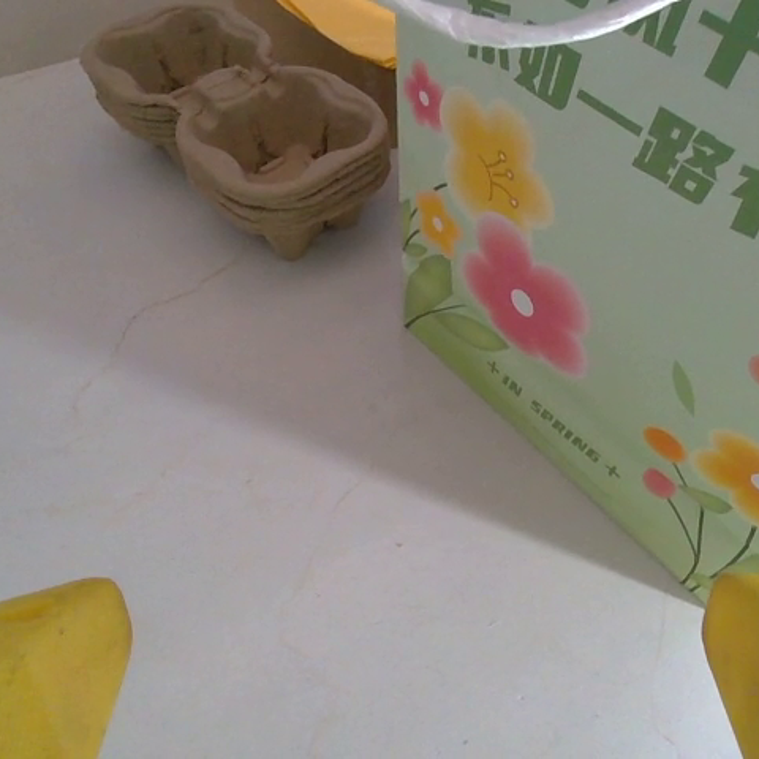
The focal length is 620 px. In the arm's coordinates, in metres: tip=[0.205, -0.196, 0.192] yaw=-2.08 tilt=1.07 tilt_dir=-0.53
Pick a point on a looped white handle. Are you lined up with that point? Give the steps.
Looped white handle: pixel (475, 30)
Where the gripper would land if lowered vertically: (399, 739)
Offset right in the picture ≈ 0.008 m
Offset up in the picture ≈ 0.071 m
Picture right, in the arm's axes = (cos(yaw), sin(yaw)) = (cos(-2.08), sin(-2.08)) = (-0.487, -0.873)
Picture up, in the arm's axes = (-sin(yaw), cos(yaw)) = (0.873, -0.487)
Move = offset right × picture right + offset up × picture up = 0.008 × (-0.487, -0.873) + 0.071 × (0.873, -0.487) = (0.058, -0.042) m
Goal = tip + move = (0.205, -0.196) + (0.058, -0.042) = (0.263, -0.238) m
Distance to move = √(0.058² + (-0.042)²) = 0.072 m
Lined up (within 0.02 m)? 0.072 ≥ 0.02, so no
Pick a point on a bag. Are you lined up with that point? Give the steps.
Bag: pixel (658, 222)
Where the gripper would land if lowered vertically: (399, 739)
Offset right in the picture ≈ 0.068 m
Offset up in the picture ≈ 0.106 m
Picture right, in the arm's axes = (cos(yaw), sin(yaw)) = (cos(-2.08), sin(-2.08)) = (-0.487, -0.873)
Picture up, in the arm's axes = (-sin(yaw), cos(yaw)) = (0.873, -0.487)
Move = offset right × picture right + offset up × picture up = 0.068 × (-0.487, -0.873) + 0.106 × (0.873, -0.487) = (0.059, -0.111) m
Goal = tip + move = (0.205, -0.196) + (0.059, -0.111) = (0.264, -0.307) m
Distance to move = √(0.059² + (-0.111)²) = 0.126 m
Lined up (within 0.02 m)? 0.126 ≥ 0.02, so no
